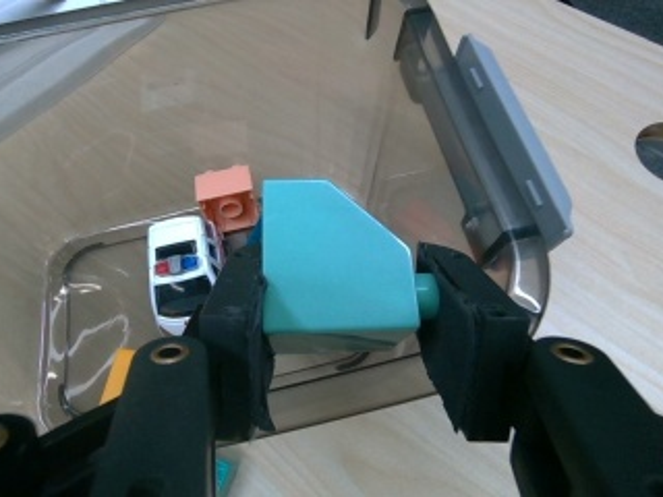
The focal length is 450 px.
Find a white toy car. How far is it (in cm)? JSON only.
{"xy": [185, 251], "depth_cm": 22.4}
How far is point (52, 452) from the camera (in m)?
0.062
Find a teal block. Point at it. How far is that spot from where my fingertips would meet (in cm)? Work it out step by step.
Where the fingertips would meet: at (341, 274), depth ≈ 11.2 cm
Teal block: at (340, 305), depth ≈ 8.4 cm
Forward = object depth - fingertip depth = 8.4 - 11.2 = -2.8 cm
Right of the fingertips ≈ -0.2 cm
Down from the fingertips ≈ 0.4 cm
Straight-line distance = sqrt(forward^2 + right^2 + down^2) = sqrt((-2.8)^2 + (-0.2)^2 + 0.4^2) = 2.8 cm
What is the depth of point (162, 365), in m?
0.066
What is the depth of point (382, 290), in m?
0.085
